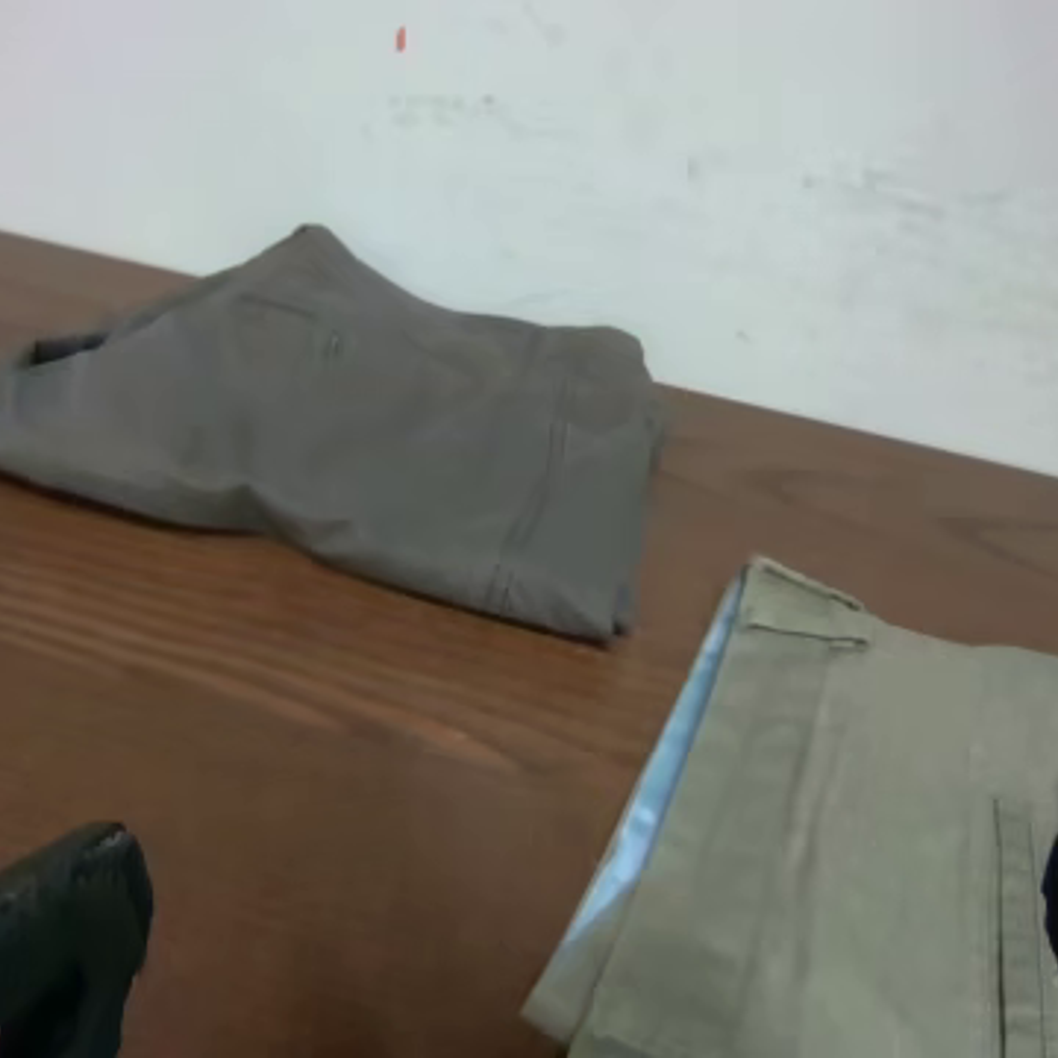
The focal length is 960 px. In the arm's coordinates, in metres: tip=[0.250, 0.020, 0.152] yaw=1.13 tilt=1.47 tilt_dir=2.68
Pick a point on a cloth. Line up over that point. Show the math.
Cloth: pixel (824, 921)
Spot straight below the gripper: below the image
Gap right in the image ~ 0.106 m
Gap up in the image ~ 0.121 m
Image right, in the arm's axes = (cos(yaw), sin(yaw)) = (cos(1.13), sin(1.13)) = (0.427, 0.904)
Image up, in the arm's axes = (-sin(yaw), cos(yaw)) = (-0.904, 0.427)
Move = gap right * image right + gap up * image up = 0.106 * (0.427, 0.904) + 0.121 * (-0.904, 0.427) = (-0.064, 0.147) m
Goal = tip + move = (0.250, 0.020) + (-0.064, 0.147) = (0.186, 0.167) m
Length of the move = sqrt((-0.064)**2 + 0.147**2) = 0.160 m
Lined up before the move (within 0.02 m)? 0.160 >= 0.02, so no
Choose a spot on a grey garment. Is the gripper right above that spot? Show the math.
Grey garment: pixel (304, 409)
Spot straight below the gripper: below the image
Gap right in the image ~ -0.104 m
Gap up in the image ~ 0.314 m
Image right, in the arm's axes = (cos(yaw), sin(yaw)) = (cos(1.13), sin(1.13)) = (0.427, 0.904)
Image up, in the arm's axes = (-sin(yaw), cos(yaw)) = (-0.904, 0.427)
Move = gap right * image right + gap up * image up = -0.104 * (0.427, 0.904) + 0.314 * (-0.904, 0.427) = (-0.328, 0.040) m
Goal = tip + move = (0.250, 0.020) + (-0.328, 0.040) = (-0.078, 0.060) m
Length of the move = sqrt((-0.328)**2 + 0.040**2) = 0.330 m
Lined up (within 0.02 m)? 0.330 >= 0.02, so no
